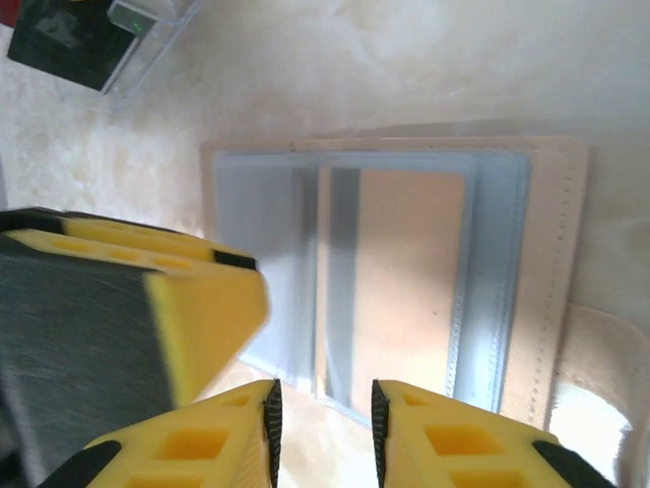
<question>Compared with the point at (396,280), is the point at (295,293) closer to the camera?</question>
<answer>No.</answer>
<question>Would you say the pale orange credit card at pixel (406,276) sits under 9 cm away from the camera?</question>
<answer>No.</answer>
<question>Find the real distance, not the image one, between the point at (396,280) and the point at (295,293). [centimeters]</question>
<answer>5.2 cm.</answer>
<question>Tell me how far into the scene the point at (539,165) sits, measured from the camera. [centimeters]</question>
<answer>10.3 cm.</answer>
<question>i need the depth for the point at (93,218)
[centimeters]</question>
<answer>13.9 cm.</answer>
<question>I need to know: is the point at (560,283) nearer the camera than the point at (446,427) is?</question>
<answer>No.</answer>
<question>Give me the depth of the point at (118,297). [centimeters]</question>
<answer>8.6 cm.</answer>
